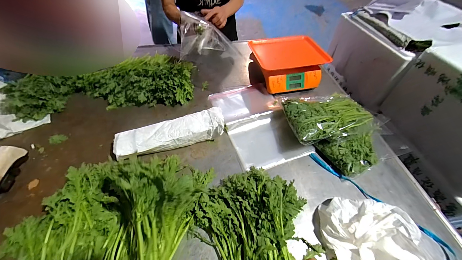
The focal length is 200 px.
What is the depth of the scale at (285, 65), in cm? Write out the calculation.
Opposite edges: (251, 58), (332, 58)
True size ≈ 34.7 cm
Size in pixels = 332 − 251 = 81 px
Depth = focal length × true size / size in pixels = 200 × 34.7 / 81 = 85.7 cm
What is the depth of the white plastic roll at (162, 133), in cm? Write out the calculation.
Opposite edges: (113, 150), (224, 120)
True size ≈ 35.9 cm
Size in pixels = √((224 − 113)² + (150 − 120)²) = 115 px
Depth = focal length × true size / size in pixels = 200 × 35.9 / 115 = 62.4 cm
